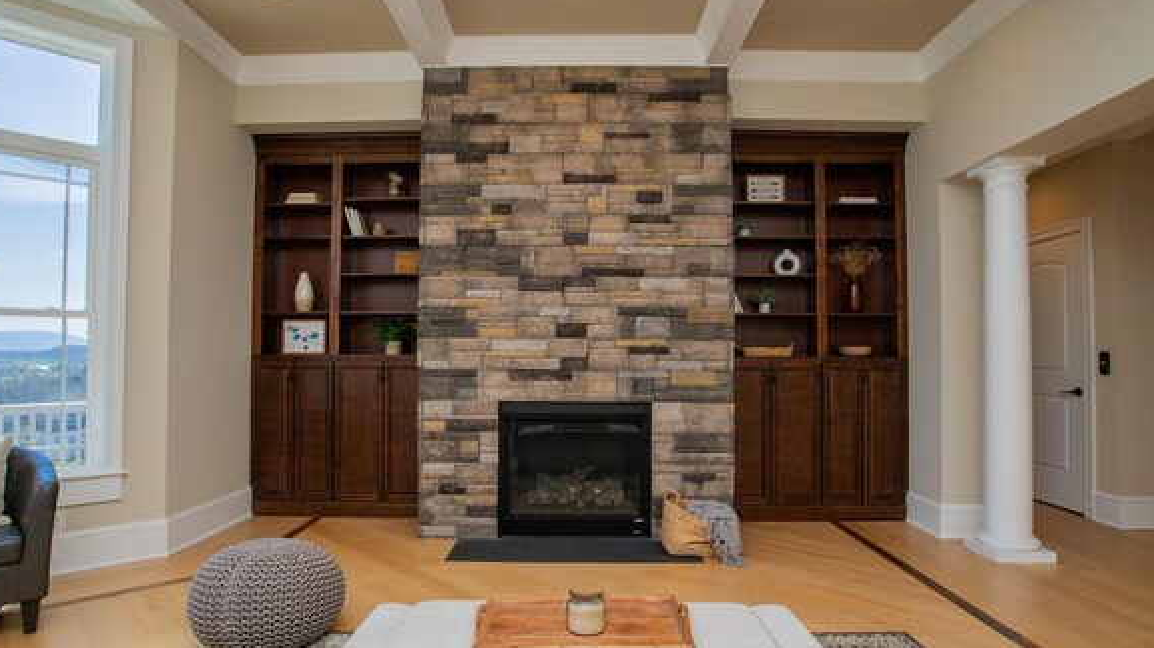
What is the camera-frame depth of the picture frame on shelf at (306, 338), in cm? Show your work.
Opposite edges: (281, 336), (326, 336)
Real span parallel to the image plane ≈ 34.2 cm
Apparent span = 326 − 281 = 45 px
Focal length ≈ 610 px
Depth = focal length × real span ÷ apparent span = 610 × 34.2 ÷ 45 = 463.6 cm
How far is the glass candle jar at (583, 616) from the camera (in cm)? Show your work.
Opposite edges: (586, 591), (586, 637)
Real span parallel to the image plane ≈ 12.4 cm
Apparent span = 637 − 591 = 46 px
Depth = focal length × real span ÷ apparent span = 610 × 12.4 ÷ 46 = 164.4 cm
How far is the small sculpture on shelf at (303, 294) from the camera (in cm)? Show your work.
Opposite edges: (303, 270), (303, 313)
Real span parallel to the image plane ≈ 32.3 cm
Apparent span = 313 − 270 = 43 px
Depth = focal length × real span ÷ apparent span = 610 × 32.3 ÷ 43 = 458.2 cm
